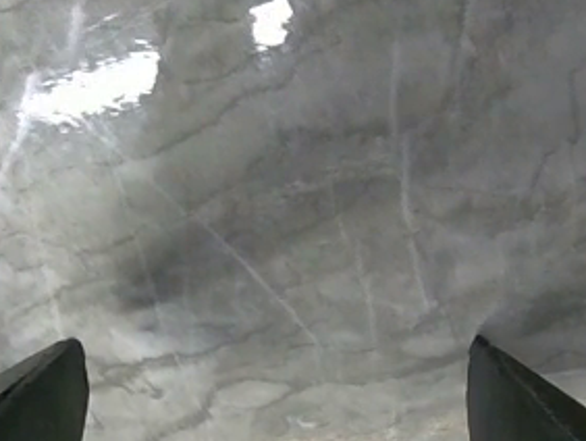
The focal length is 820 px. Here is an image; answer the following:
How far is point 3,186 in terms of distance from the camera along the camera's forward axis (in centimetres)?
14.4

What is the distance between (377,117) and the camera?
122mm

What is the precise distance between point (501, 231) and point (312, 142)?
0.109ft

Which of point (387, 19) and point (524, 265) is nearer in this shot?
point (387, 19)

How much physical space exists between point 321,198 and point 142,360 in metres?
0.059

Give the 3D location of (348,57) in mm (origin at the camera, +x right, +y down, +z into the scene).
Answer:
(8, -23, 117)

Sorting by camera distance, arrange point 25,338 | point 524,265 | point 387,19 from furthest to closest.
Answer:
point 25,338, point 524,265, point 387,19

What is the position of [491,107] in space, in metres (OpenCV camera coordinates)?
(0.028, -0.016, 0.117)

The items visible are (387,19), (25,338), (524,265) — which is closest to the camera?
(387,19)

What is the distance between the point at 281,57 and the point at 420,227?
36mm

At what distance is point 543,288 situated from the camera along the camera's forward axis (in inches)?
5.31

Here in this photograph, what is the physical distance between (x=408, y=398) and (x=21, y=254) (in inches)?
3.10

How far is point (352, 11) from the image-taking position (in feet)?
0.369

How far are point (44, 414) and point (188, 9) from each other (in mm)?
66

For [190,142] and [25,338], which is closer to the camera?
[190,142]

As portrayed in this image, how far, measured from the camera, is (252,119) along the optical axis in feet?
0.413

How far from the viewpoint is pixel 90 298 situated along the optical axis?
0.157 m

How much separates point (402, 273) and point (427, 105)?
33 millimetres

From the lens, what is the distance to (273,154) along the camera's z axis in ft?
0.424

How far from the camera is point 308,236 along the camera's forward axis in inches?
5.42

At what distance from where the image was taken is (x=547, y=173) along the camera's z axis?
0.399ft

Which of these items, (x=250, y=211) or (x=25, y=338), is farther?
(x=25, y=338)

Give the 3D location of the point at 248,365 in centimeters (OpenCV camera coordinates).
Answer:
(-0.9, 2.9, 16.1)
